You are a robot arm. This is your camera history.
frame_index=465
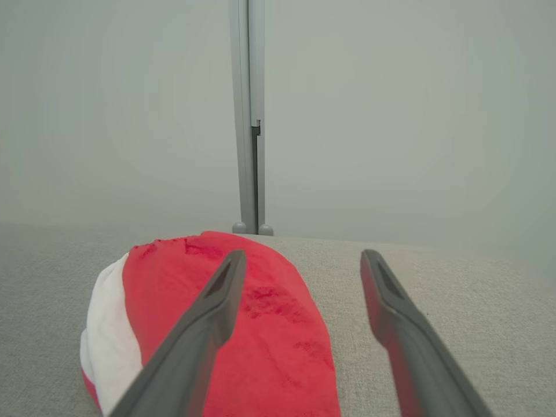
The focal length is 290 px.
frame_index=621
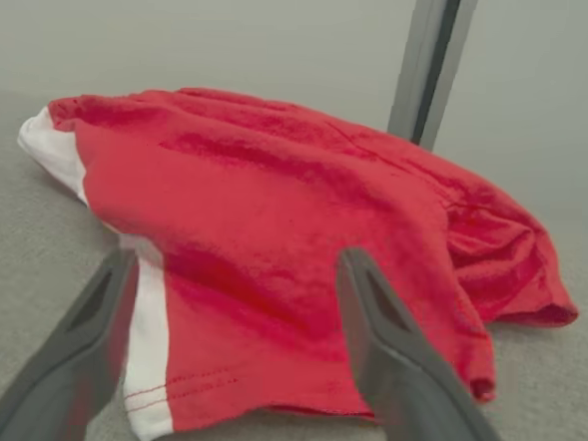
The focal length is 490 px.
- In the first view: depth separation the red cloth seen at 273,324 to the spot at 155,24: 42.4 cm
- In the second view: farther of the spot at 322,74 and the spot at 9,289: the spot at 322,74
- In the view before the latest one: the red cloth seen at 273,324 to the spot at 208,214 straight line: 60.4 cm
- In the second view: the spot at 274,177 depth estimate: 25.1 cm
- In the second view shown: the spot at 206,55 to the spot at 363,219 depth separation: 49.2 cm
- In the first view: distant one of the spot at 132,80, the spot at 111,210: the spot at 111,210
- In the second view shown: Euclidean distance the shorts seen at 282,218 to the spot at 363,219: 3.7 cm
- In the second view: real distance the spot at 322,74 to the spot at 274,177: 46.9 cm
